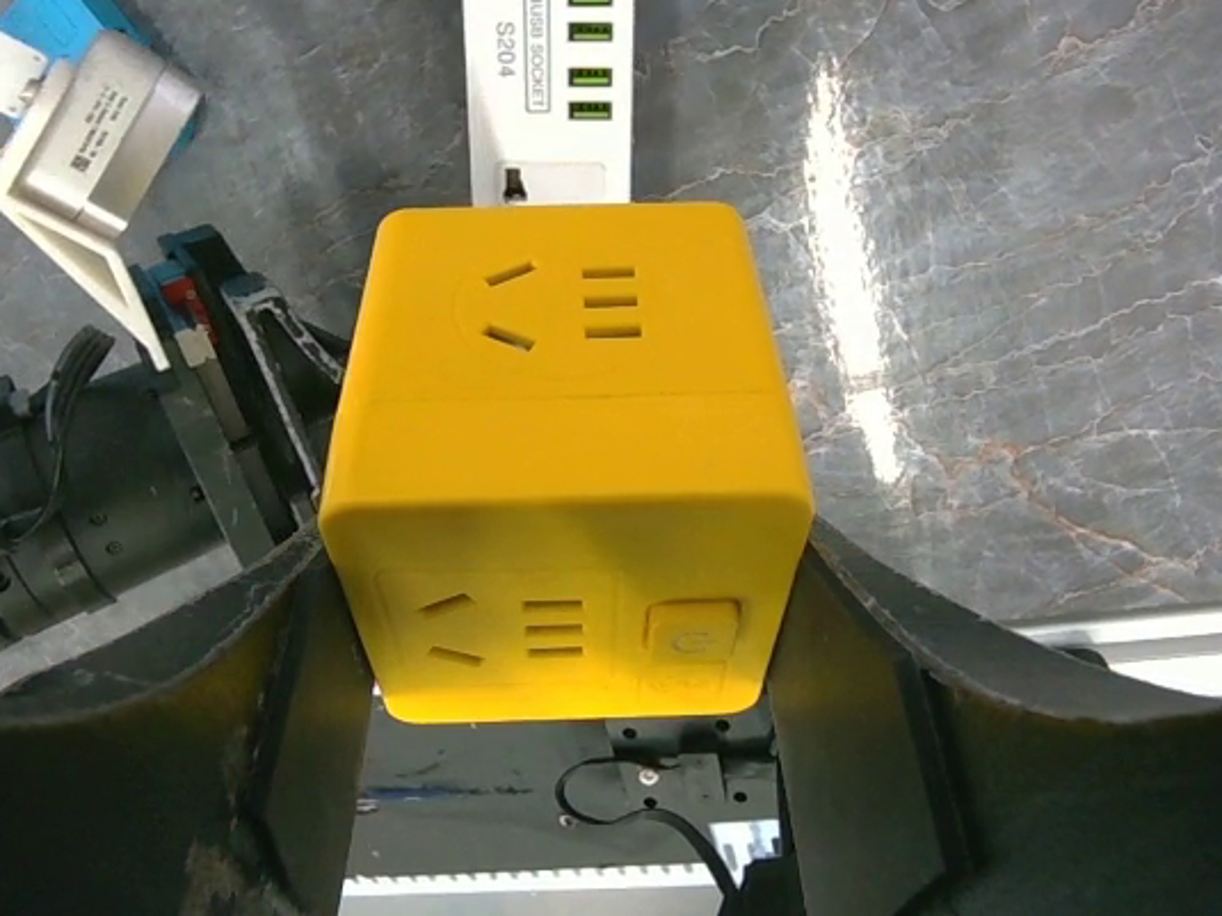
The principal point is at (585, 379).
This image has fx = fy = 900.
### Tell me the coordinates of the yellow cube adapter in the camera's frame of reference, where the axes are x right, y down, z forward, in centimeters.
-0.2, 1.6, 10.8

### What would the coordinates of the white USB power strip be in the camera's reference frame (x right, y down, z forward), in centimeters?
-1.1, -10.7, 25.2

